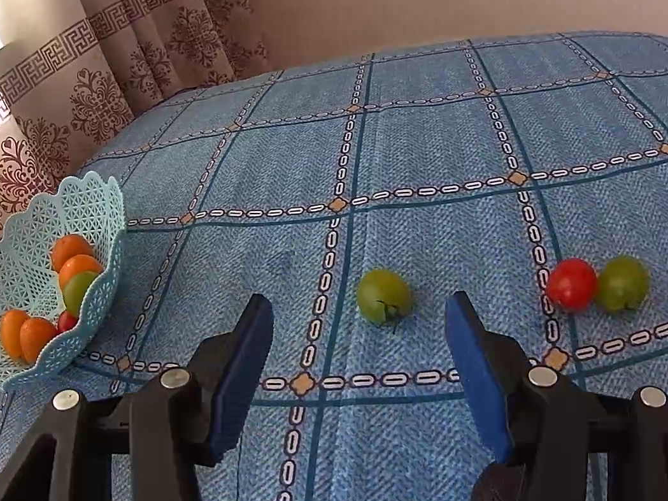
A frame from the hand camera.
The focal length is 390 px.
(1) To put the green tomato @ (385, 293) at the pale teal lattice basket @ (88, 207), which way in the frame must it move? Answer with up or down.
Solution: up
(2) Would getting the pale teal lattice basket @ (88, 207) to the small red fruit @ (572, 279) involve moving it closer to the camera or farther from the camera?
Solution: closer
(3) Given a maximum jaw aperture of 44 mm, is the green tomato @ (385, 293) narrow enough to be grasped between the jaws?
Solution: Yes.
